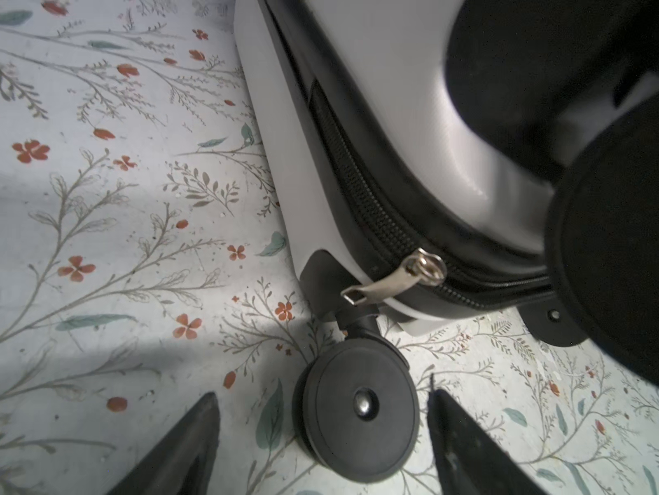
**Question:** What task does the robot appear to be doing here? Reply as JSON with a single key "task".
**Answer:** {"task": "reaching for the zipper pull on a case"}

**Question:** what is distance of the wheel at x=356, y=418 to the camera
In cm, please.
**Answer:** 12.6 centimetres.

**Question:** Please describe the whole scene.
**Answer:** A light grey or silver case with black trim and a zipper rests on a pale surface printed with orange flowers and leafy stems. A metal zipper pull hangs near a corner of the case, close to a round black wheel. Two dark gripper fingers reach in from the bottom of the view.

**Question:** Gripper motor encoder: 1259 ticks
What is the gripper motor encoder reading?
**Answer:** The gripper motor encoder reads 1259 ticks.

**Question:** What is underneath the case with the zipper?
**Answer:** A floral-patterned surface

